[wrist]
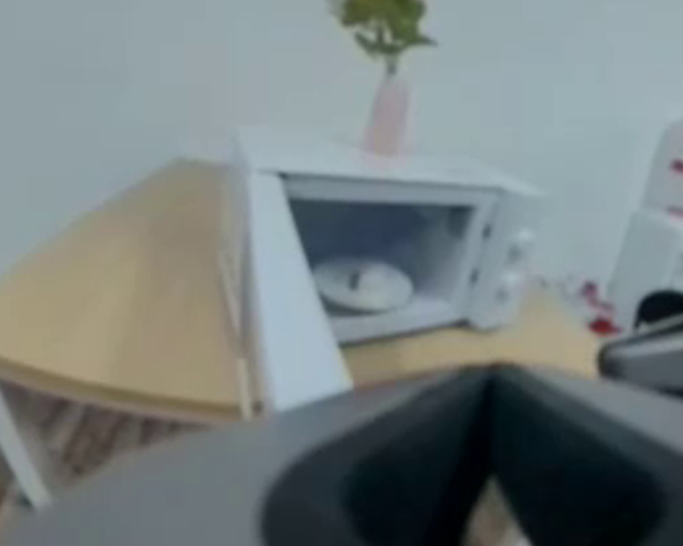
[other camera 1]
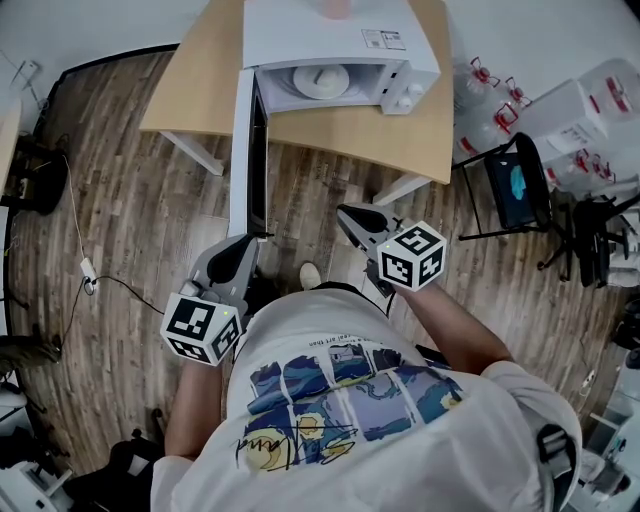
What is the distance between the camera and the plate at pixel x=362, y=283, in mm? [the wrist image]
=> 599 mm
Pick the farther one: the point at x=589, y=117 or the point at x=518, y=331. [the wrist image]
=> the point at x=589, y=117
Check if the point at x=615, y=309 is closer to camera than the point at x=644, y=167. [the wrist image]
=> no
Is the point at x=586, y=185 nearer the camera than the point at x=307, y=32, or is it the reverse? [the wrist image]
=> the point at x=307, y=32
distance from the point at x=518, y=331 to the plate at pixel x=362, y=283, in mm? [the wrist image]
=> 287 mm
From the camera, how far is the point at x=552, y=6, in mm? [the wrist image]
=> 1068 mm
